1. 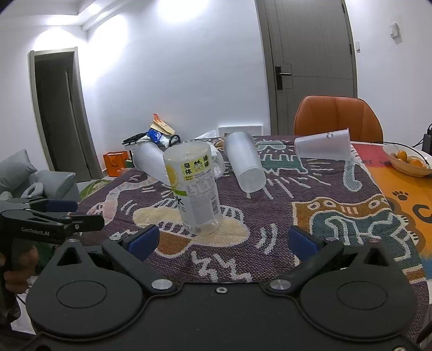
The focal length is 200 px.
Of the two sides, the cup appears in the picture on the right.
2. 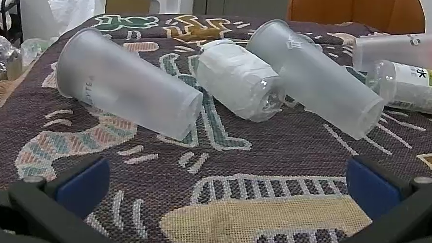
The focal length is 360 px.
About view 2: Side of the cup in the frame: left.
